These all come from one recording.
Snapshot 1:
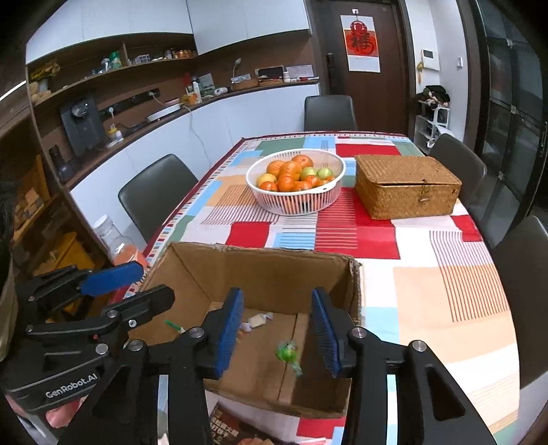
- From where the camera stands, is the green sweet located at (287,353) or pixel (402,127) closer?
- The green sweet located at (287,353)
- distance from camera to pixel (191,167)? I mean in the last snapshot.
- 1369 millimeters
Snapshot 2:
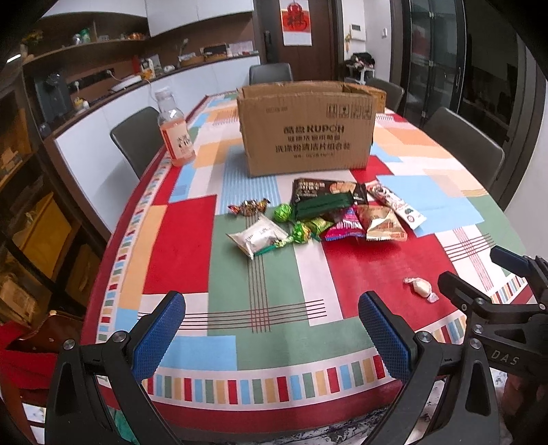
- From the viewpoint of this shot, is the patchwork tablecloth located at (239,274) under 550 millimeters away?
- Yes
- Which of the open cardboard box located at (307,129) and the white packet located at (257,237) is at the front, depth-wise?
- The white packet
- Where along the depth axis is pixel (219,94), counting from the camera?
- 1060 millimeters
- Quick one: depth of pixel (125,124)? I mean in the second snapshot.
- 662 millimeters
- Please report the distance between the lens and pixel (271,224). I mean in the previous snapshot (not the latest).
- 481 millimeters
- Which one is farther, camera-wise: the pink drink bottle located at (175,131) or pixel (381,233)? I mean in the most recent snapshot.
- The pink drink bottle located at (175,131)
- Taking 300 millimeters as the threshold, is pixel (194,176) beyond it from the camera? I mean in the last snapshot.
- Yes
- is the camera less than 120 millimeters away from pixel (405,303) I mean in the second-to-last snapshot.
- No
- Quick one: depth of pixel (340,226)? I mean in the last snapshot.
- 254 millimeters
